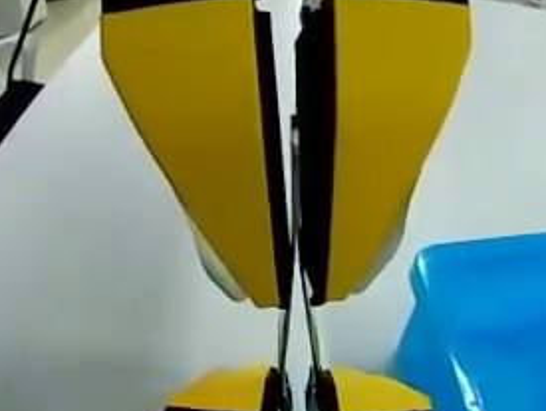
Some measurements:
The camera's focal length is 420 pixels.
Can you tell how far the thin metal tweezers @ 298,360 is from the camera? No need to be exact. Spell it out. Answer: Sixteen centimetres.
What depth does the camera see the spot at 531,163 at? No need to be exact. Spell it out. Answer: Twenty-five centimetres.
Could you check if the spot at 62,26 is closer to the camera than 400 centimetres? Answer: Yes.
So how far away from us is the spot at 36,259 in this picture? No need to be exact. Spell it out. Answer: Nineteen centimetres.
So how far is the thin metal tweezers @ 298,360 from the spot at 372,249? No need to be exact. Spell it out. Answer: Eleven centimetres.
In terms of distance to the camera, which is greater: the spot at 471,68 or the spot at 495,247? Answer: The spot at 471,68.
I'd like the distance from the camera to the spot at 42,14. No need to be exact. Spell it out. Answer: Two hundred eighty-nine centimetres.
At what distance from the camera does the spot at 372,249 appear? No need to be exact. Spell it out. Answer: Six centimetres.
